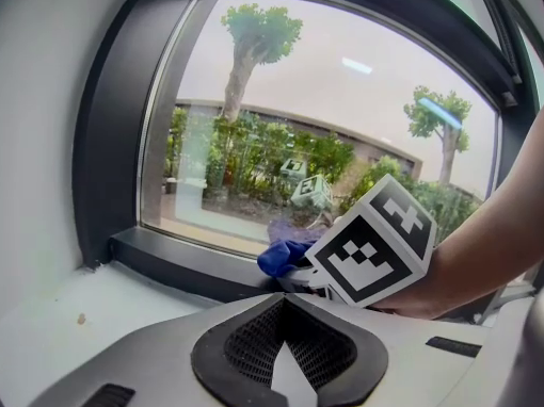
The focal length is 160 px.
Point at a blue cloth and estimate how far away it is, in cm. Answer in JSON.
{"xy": [277, 260], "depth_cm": 21.4}
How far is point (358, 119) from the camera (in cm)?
28.9
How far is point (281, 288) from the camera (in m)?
0.24
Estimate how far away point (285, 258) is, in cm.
21.8
